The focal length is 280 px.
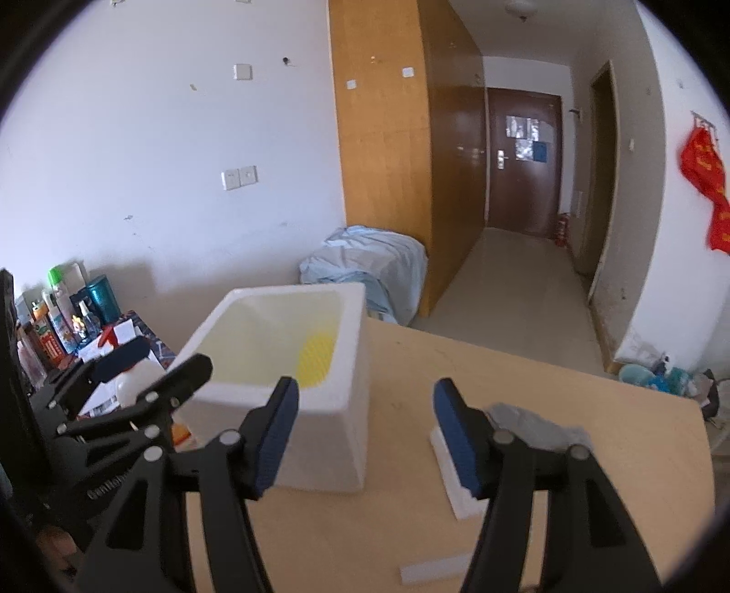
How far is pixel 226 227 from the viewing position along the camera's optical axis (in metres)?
1.052

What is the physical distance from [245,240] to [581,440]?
1.308 m

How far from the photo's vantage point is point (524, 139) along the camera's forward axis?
2639 millimetres

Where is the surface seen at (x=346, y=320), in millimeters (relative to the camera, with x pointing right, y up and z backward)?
(-18, -9, -256)

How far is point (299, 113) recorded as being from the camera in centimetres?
116.9

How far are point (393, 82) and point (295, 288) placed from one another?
57.79 inches

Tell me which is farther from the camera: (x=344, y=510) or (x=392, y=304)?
(x=392, y=304)

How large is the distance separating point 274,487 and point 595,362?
1.825 meters

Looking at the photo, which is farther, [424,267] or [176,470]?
[424,267]

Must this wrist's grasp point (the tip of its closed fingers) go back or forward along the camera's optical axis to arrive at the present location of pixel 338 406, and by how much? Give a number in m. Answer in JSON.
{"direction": "forward", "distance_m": 0.045}

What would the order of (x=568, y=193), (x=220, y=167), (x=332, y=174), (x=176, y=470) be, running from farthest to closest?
1. (x=568, y=193)
2. (x=332, y=174)
3. (x=220, y=167)
4. (x=176, y=470)

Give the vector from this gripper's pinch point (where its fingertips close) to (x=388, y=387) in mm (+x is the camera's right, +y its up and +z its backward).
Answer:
(32, -73, -262)

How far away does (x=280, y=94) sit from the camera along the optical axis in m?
1.022

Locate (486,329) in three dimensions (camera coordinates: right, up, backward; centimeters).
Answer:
(77.1, -12.1, -166.9)

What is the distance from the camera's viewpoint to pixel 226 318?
0.290 m

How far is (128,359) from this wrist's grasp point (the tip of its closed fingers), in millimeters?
180

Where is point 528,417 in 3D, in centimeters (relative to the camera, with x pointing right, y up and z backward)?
(21.2, -13.9, -30.1)

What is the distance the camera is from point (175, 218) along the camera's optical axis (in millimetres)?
834

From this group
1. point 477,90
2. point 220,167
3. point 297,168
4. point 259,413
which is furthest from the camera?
point 477,90

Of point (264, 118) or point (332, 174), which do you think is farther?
point (332, 174)

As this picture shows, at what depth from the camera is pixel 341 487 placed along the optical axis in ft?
0.814

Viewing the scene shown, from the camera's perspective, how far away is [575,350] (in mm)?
1395

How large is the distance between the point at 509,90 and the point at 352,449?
159.74 inches

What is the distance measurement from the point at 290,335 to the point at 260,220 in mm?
1050

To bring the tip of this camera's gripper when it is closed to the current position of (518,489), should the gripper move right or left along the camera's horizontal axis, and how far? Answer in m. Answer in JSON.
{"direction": "right", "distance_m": 0.039}

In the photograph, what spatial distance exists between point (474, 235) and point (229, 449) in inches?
121.88

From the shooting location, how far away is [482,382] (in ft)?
1.241
